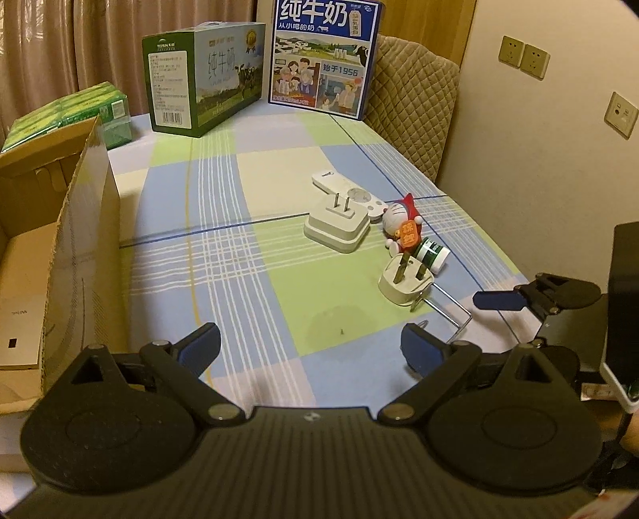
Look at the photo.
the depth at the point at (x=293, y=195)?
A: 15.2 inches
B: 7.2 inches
A

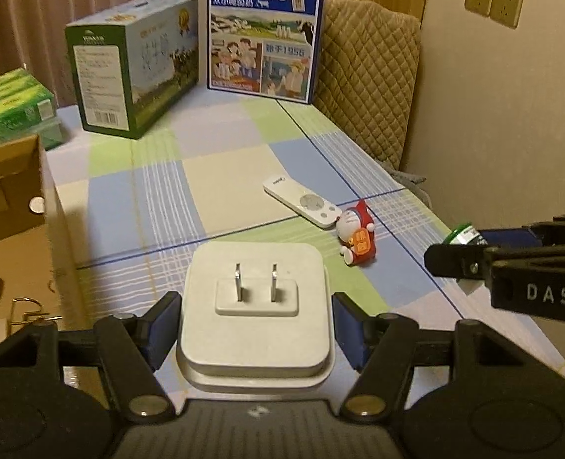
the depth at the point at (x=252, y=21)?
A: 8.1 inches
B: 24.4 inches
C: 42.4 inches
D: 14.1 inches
B

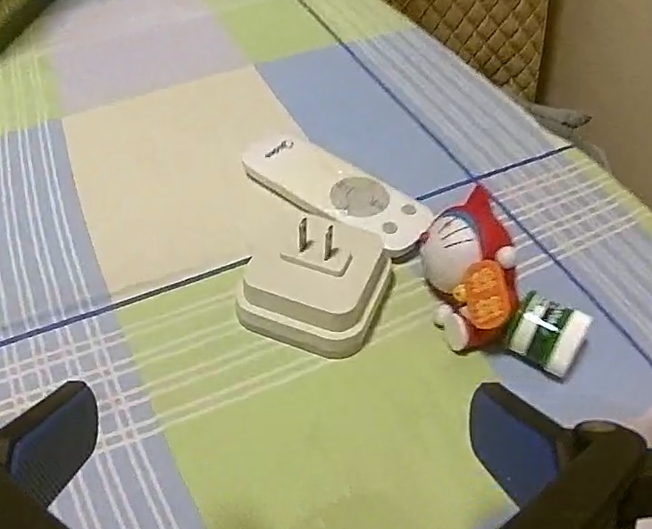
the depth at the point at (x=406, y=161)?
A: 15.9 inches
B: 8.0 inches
A

